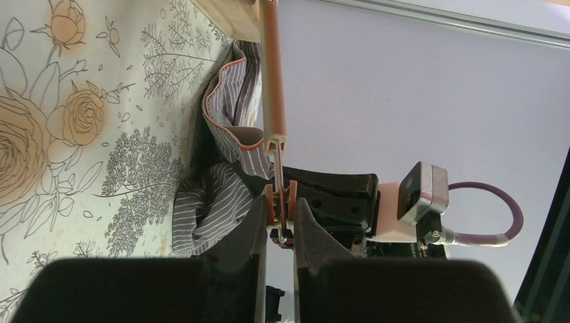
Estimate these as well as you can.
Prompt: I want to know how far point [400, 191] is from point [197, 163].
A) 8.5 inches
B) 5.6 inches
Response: A) 8.5 inches

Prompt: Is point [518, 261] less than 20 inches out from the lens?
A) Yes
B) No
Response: B) No

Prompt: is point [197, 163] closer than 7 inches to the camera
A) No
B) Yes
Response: A) No

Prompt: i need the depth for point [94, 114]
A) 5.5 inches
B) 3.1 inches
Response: A) 5.5 inches

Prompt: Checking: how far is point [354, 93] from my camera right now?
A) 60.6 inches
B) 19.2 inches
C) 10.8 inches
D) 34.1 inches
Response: D) 34.1 inches

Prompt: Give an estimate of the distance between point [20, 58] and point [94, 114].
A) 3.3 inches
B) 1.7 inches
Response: B) 1.7 inches

